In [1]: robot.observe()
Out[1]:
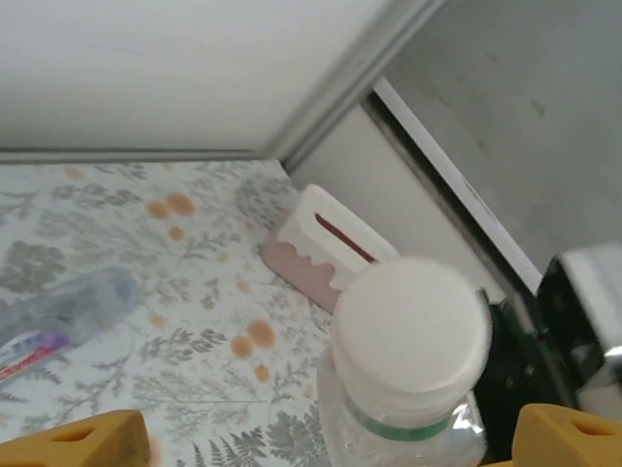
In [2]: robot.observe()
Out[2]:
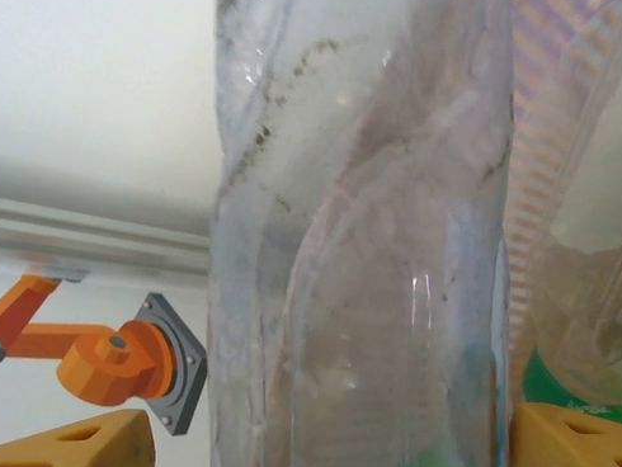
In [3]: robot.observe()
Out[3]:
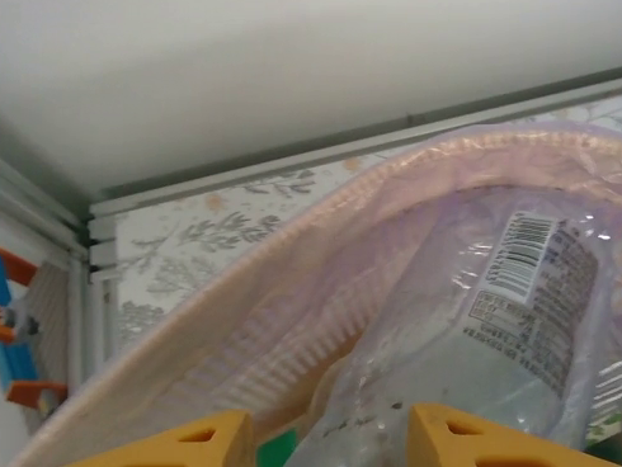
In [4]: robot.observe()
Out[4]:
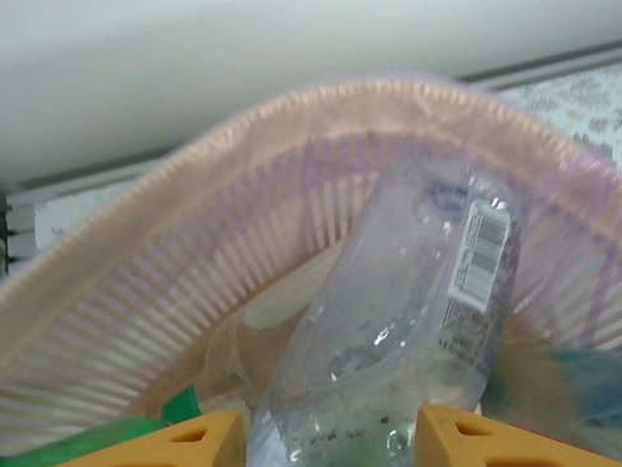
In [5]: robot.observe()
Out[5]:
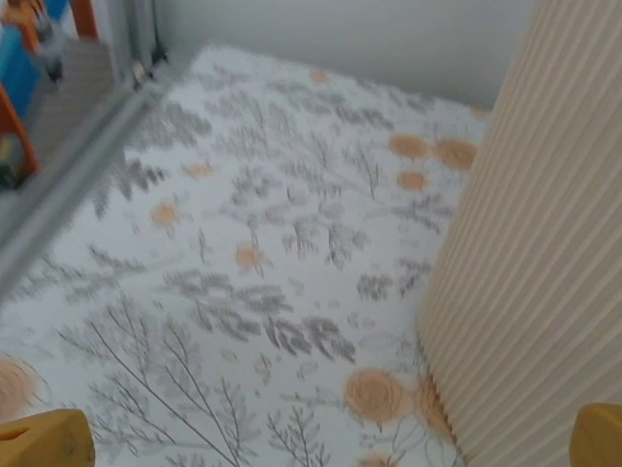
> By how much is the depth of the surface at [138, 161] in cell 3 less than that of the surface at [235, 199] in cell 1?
22.0 centimetres.
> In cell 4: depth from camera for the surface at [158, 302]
Around 18.4 centimetres.
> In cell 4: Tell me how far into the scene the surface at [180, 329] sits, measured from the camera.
Around 20.4 centimetres.
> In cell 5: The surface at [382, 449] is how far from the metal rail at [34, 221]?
Around 24.0 centimetres.
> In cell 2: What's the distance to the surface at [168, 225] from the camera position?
Around 49.0 centimetres.
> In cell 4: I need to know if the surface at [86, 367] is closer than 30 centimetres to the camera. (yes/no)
Yes.
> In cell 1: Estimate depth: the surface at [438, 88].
Around 82.3 centimetres.
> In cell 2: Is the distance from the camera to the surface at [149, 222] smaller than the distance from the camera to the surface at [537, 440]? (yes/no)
No.
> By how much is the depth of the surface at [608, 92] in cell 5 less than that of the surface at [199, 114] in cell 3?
34.4 centimetres.
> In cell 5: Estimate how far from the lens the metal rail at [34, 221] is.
Around 30.4 centimetres.
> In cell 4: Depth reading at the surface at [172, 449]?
Around 7.4 centimetres.
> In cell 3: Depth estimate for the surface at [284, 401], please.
Around 19.1 centimetres.
